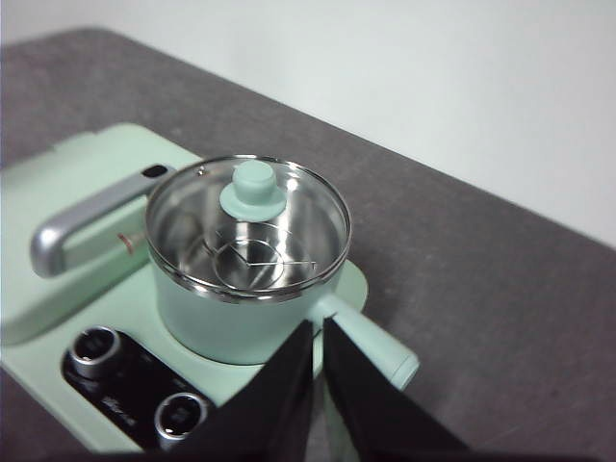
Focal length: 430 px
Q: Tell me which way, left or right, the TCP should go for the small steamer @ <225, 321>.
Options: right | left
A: left
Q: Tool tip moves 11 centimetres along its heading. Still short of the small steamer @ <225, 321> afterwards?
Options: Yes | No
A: Yes
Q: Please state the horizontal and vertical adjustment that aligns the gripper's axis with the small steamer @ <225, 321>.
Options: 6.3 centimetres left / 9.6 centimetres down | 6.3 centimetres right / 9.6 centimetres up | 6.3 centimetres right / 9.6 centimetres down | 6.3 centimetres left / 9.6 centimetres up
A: 6.3 centimetres left / 9.6 centimetres down
